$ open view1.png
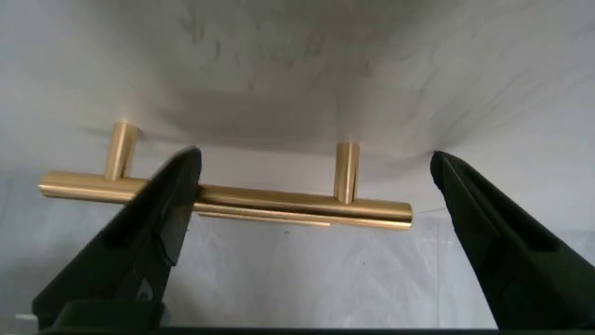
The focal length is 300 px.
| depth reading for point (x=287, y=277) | 52.3 centimetres |
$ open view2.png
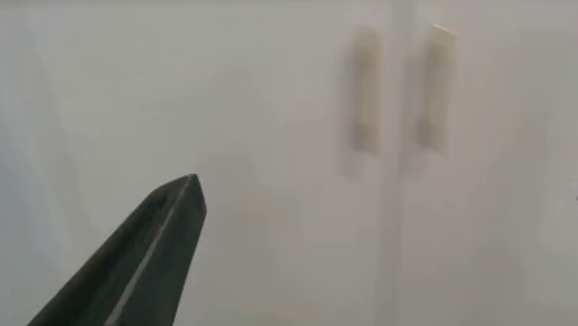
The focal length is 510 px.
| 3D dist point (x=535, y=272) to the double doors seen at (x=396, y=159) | 30.6 centimetres |
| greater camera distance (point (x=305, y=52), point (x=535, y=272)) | point (x=535, y=272) |
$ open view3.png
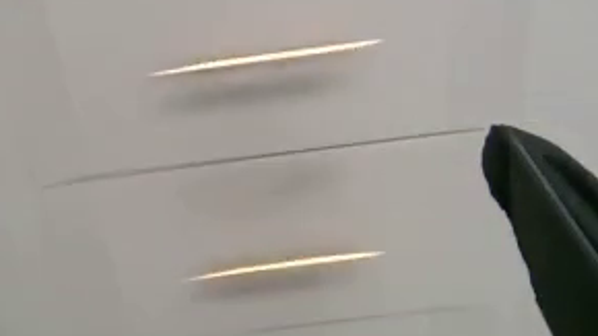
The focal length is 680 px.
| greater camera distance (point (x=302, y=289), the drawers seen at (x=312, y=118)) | point (x=302, y=289) |
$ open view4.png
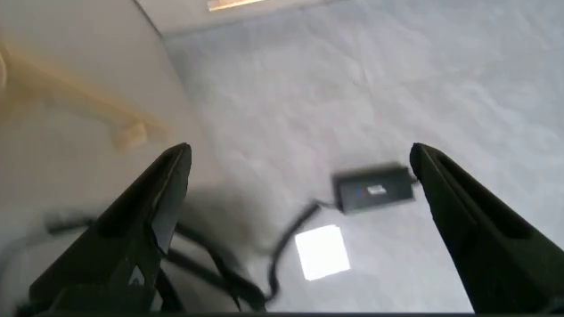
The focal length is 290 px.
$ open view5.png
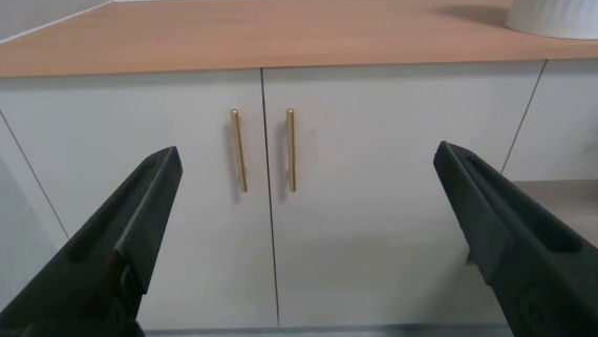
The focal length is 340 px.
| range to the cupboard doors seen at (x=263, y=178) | 54.7 centimetres |
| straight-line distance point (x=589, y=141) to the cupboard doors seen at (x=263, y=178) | 50.8 centimetres |
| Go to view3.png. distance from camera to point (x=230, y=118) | 60.7 centimetres |
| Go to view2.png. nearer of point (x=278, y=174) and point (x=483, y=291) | point (x=278, y=174) |
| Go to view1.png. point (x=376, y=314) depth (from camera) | 51.3 centimetres |
